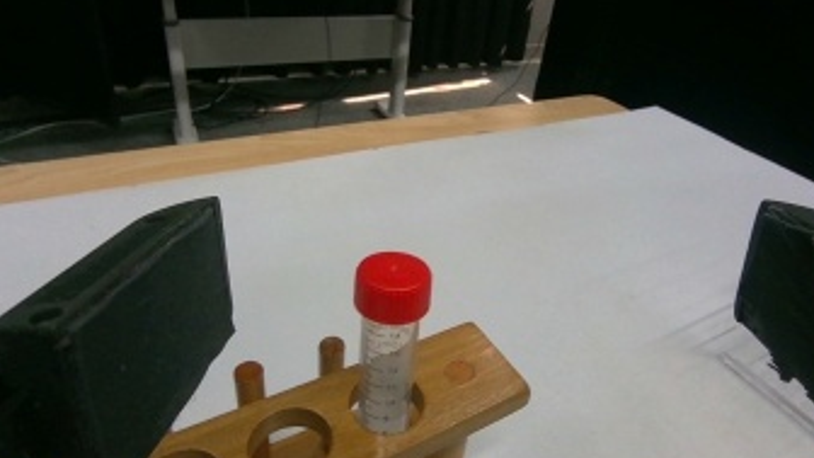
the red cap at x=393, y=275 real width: 2 cm
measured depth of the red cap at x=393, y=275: 14 cm
